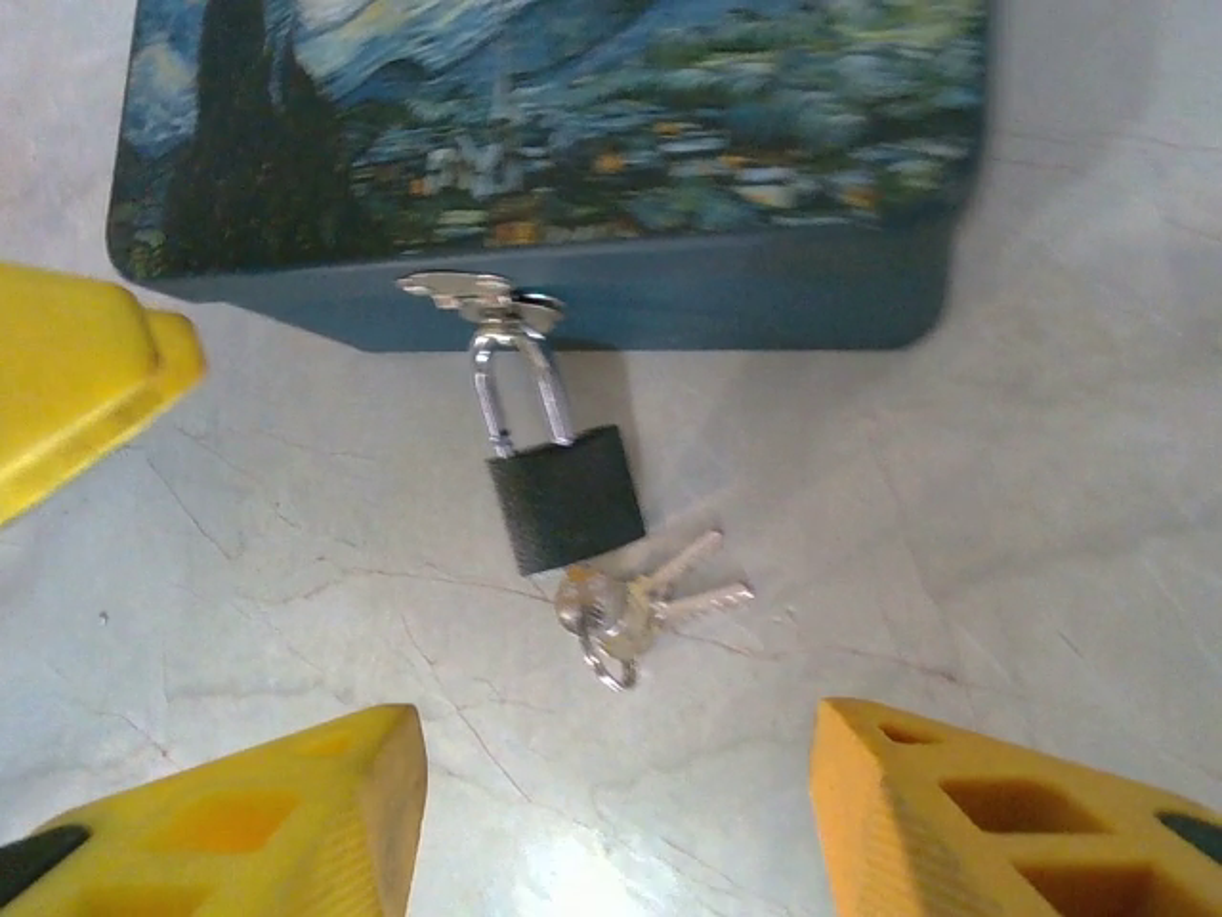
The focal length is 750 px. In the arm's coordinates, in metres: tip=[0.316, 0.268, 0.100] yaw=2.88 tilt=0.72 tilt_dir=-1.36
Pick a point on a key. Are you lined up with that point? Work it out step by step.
Key: at (699, 600)
Spot straight below the gripper: (752, 671)
Offset right in the image ≈ -0.013 m
Offset up in the image ≈ 0.016 m
Image right, in the arm's axes = (cos(yaw), sin(yaw)) = (cos(2.88), sin(2.88)) = (-0.966, 0.259)
Image up, in the arm's axes = (-sin(yaw), cos(yaw)) = (-0.259, -0.966)
Move = offset right * image right + offset up * image up = -0.013 * (-0.966, 0.259) + 0.016 * (-0.259, -0.966) = (0.008, -0.019) m
Goal = tip + move = (0.316, 0.268) + (0.008, -0.019) = (0.324, 0.249) m
Distance to move = sqrt(0.008^2 + (-0.019)^2) = 0.021 m
Lined up (within 0.02 m)? 0.021 >= 0.02, so no
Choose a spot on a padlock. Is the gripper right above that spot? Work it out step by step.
Padlock: at (564, 497)
Spot straight below the gripper: (752, 671)
Offset right in the image ≈ -0.038 m
Offset up in the image ≈ 0.040 m
Image right, in the arm's axes = (cos(yaw), sin(yaw)) = (cos(2.88), sin(2.88)) = (-0.966, 0.259)
Image up, in the arm's axes = (-sin(yaw), cos(yaw)) = (-0.259, -0.966)
Move = offset right * image right + offset up * image up = -0.038 * (-0.966, 0.259) + 0.040 * (-0.259, -0.966) = (0.026, -0.048) m
Goal = tip + move = (0.316, 0.268) + (0.026, -0.048) = (0.342, 0.220) m
Distance to move = sqrt(0.026^2 + (-0.048)^2) = 0.055 m
Lined up (within 0.02 m)? 0.055 >= 0.02, so no
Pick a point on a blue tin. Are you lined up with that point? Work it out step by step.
Blue tin: at (573, 115)
Spot straight below the gripper: (752, 671)
Offset right in the image ≈ -0.010 m
Offset up in the image ≈ 0.094 m
Image right, in the arm's axes = (cos(yaw), sin(yaw)) = (cos(2.88), sin(2.88)) = (-0.966, 0.259)
Image up, in the arm's axes = (-sin(yaw), cos(yaw)) = (-0.259, -0.966)
Move = offset right * image right + offset up * image up = -0.010 * (-0.966, 0.259) + 0.094 * (-0.259, -0.966) = (-0.015, -0.093) m
Goal = tip + move = (0.316, 0.268) + (-0.015, -0.093) = (0.301, 0.175) m
Distance to move = sqrt((-0.015)^2 + (-0.093)^2) = 0.094 m
Lined up (within 0.02 m)? 0.094 >= 0.02, so no
